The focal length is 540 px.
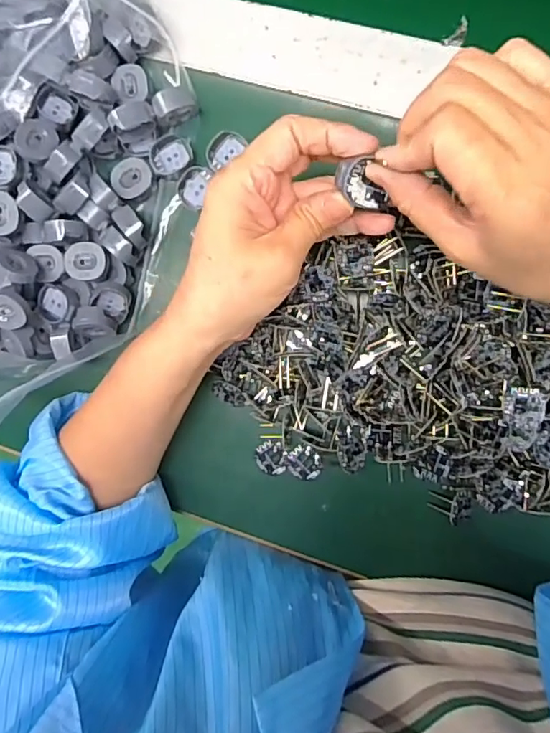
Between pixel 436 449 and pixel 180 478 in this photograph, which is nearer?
pixel 436 449

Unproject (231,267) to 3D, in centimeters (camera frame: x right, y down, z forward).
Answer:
(-2.2, -4.9, 26.7)

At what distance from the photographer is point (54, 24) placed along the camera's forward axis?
1.106 feet

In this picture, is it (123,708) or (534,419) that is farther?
(534,419)

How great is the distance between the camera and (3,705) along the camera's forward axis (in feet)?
0.88

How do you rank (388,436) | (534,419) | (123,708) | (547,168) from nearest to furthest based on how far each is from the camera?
(547,168), (123,708), (534,419), (388,436)

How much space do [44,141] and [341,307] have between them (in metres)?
0.22

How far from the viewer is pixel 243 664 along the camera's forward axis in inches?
10.89

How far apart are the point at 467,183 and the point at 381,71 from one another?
16.7 cm

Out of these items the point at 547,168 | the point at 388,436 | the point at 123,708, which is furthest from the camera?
the point at 388,436

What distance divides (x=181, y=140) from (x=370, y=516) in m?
0.28

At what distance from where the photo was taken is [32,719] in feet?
0.81

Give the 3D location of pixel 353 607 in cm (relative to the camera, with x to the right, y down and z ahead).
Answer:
(4.9, 15.0, 33.5)

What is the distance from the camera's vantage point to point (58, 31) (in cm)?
33.9

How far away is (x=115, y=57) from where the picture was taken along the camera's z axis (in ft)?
1.16

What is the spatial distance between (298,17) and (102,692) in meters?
0.41

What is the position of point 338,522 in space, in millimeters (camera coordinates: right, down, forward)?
(44, 107, 370)

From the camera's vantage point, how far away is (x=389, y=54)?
1.119 ft

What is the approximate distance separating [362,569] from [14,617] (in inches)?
8.56

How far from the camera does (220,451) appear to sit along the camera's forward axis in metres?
0.38

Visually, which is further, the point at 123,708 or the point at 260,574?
the point at 260,574

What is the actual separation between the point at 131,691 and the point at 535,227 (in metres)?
0.30

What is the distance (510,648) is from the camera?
0.975 ft
